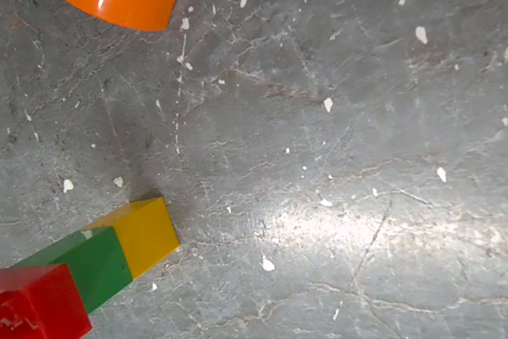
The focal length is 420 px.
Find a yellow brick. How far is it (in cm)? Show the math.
Position in the image: (140, 222)
Endpoints: (120, 208), (158, 262)
Size in the image = sqrt((158 - 120)^2 + (262 - 208)^2) = 66 px
Physical size: about 3.6 cm
Distance from the camera = focal length * physical size / size in the image = 420 * 3.6 / 66 = 22.9 cm
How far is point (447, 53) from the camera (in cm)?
17.0
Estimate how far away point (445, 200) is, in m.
0.188
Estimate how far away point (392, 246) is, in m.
0.205
